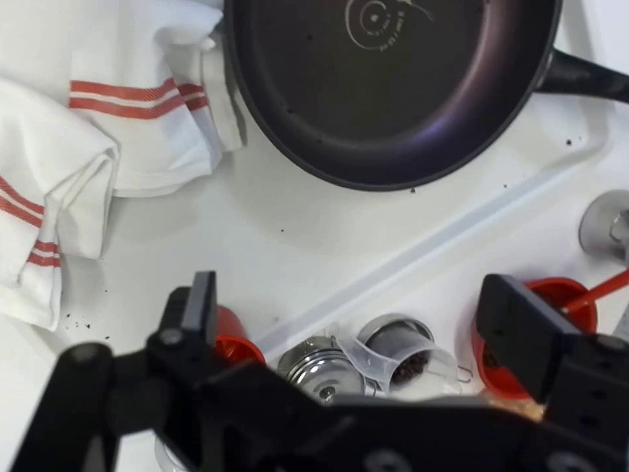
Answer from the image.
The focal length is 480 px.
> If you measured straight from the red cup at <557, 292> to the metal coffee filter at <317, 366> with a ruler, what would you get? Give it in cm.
30.2
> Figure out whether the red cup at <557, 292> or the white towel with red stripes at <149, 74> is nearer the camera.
white towel with red stripes
